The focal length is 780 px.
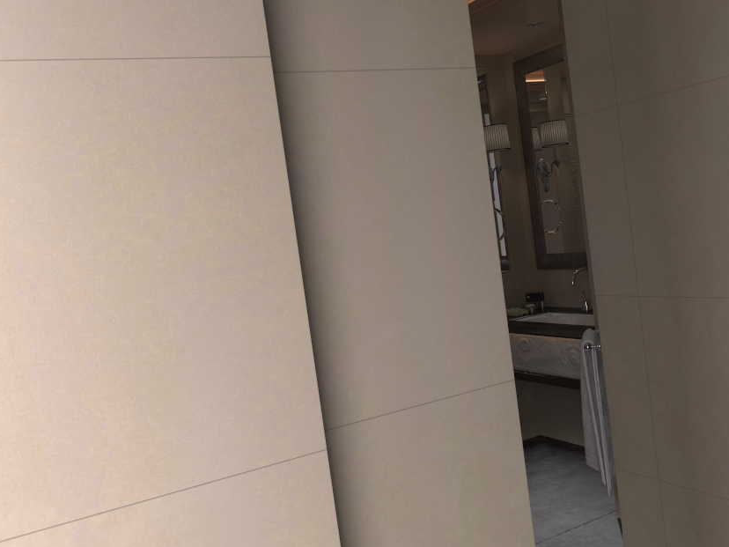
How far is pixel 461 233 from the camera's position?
1.53 m

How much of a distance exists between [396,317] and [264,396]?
340 mm

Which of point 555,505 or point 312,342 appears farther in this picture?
point 555,505

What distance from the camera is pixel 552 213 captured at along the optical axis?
4.80 meters

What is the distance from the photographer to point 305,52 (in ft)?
4.54

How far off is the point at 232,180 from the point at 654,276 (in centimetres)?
174

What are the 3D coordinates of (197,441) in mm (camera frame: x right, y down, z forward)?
(-250, 252, 1176)

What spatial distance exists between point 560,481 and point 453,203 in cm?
311

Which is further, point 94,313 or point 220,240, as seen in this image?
point 220,240

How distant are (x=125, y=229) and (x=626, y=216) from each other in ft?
6.20

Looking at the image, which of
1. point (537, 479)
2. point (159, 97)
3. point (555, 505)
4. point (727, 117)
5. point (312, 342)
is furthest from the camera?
point (537, 479)

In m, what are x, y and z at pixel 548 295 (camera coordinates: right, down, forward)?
(1.18, 0.14, 4.96)

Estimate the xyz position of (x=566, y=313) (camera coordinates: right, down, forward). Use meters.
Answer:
(1.21, 0.24, 4.65)

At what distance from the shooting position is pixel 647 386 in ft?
8.53

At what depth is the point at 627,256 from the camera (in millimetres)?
2597

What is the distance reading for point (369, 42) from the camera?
4.73 ft

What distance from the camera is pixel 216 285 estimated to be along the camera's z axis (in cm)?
119

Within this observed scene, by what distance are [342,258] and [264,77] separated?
0.35 meters

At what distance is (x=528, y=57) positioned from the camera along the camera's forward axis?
188 inches

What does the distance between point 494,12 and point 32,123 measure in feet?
10.7

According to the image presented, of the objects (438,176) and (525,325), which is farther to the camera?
(525,325)

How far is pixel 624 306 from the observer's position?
8.66ft

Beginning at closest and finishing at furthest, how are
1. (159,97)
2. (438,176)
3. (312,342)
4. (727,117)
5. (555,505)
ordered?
1. (159,97)
2. (312,342)
3. (438,176)
4. (727,117)
5. (555,505)
